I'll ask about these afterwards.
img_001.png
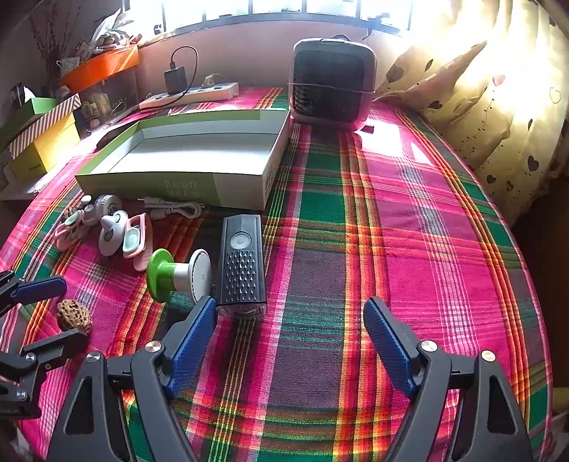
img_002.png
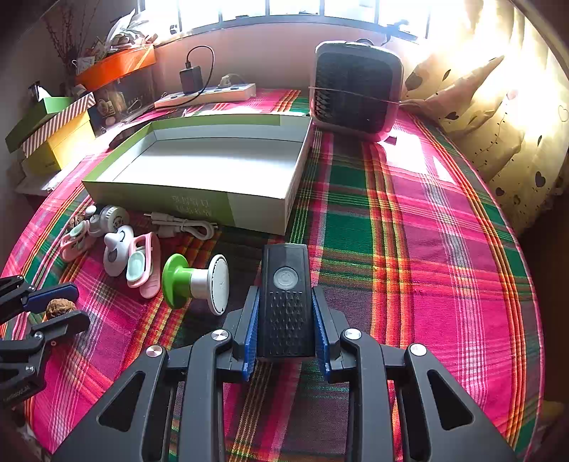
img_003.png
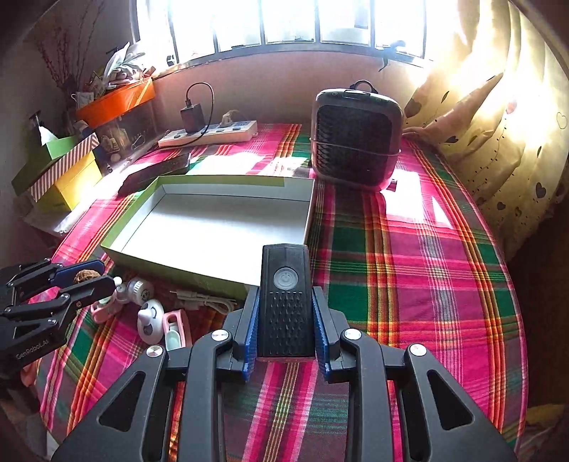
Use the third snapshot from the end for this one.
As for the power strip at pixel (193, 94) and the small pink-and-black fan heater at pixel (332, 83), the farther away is the power strip.
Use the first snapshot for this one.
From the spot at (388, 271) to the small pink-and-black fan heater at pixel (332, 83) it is 23.9 cm.
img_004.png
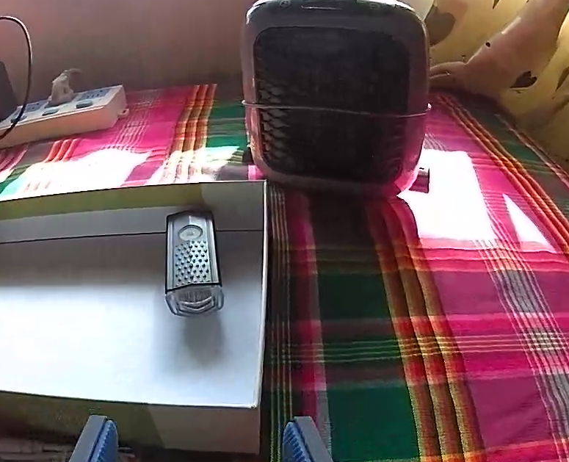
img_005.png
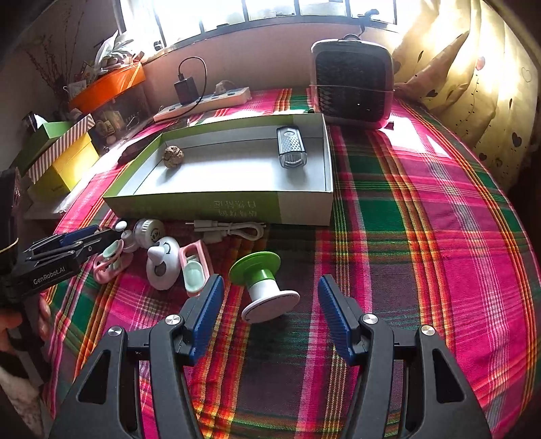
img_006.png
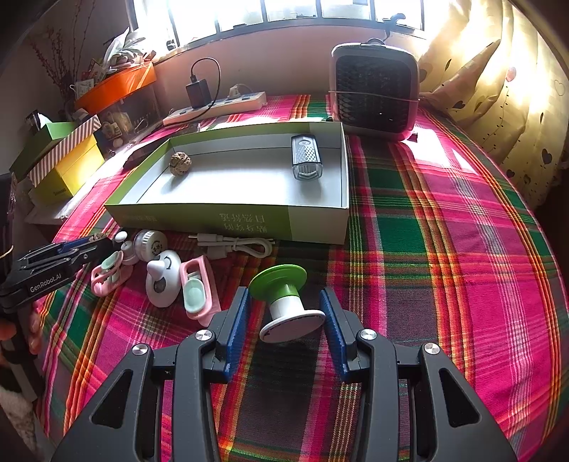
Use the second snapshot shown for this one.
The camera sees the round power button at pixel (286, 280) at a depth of 11.1 cm.
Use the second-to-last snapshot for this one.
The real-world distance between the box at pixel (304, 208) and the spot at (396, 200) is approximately 9.3 cm.
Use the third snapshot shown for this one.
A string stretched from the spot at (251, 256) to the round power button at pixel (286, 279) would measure 11.6 cm.
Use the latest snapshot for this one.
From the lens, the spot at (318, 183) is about 19.9 cm away.
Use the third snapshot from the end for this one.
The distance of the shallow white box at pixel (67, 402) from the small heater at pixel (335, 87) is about 22.0 cm.
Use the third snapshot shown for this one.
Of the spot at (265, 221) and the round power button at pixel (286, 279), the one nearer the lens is the round power button at pixel (286, 279).
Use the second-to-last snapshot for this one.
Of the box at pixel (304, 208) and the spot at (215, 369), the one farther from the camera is the box at pixel (304, 208).
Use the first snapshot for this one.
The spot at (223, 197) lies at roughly 17.8 cm from the camera.
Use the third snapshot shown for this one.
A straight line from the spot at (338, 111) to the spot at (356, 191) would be 11.2 cm long.
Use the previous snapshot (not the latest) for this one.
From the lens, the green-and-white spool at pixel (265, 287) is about 10.8 cm away.
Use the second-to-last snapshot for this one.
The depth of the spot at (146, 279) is 15.1 cm.
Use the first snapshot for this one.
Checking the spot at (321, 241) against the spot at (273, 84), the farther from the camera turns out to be the spot at (273, 84).
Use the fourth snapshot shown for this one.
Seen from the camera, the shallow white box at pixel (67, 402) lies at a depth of 13.9 cm.
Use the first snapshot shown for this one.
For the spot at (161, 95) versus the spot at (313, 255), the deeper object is the spot at (161, 95).
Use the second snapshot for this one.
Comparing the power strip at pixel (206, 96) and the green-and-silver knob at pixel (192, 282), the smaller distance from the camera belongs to the green-and-silver knob.
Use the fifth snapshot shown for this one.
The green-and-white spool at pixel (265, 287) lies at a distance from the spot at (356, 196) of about 12.0 cm.
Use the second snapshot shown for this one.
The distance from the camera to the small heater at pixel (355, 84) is 20.1 cm.
